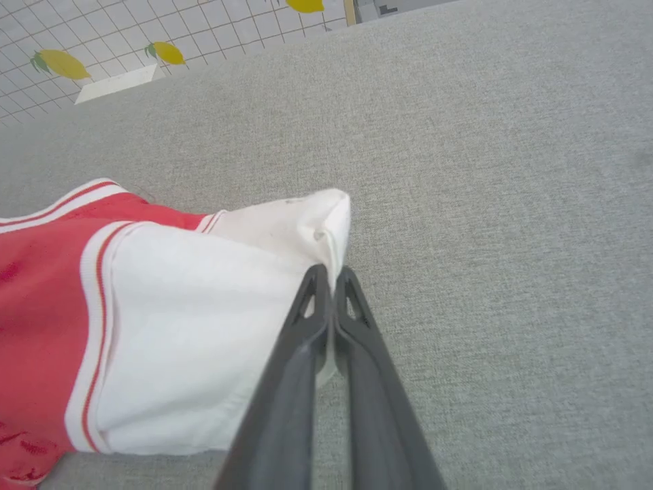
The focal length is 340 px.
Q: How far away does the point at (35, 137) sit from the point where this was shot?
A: 31.6 centimeters
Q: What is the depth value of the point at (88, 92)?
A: 81.0 centimeters
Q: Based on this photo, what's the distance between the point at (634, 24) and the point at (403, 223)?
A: 24.3 centimeters
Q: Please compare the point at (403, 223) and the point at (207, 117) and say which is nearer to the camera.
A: the point at (403, 223)
